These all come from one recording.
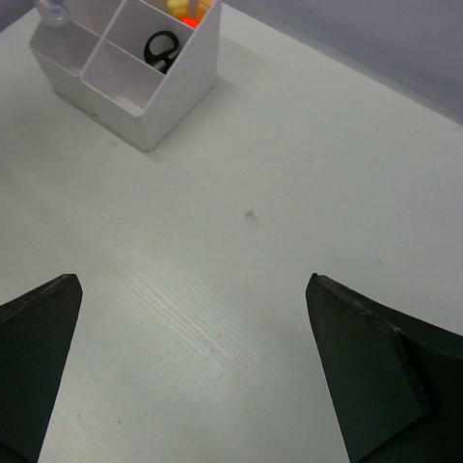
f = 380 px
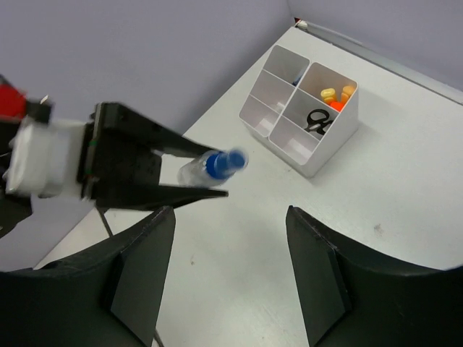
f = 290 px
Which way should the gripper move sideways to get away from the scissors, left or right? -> left
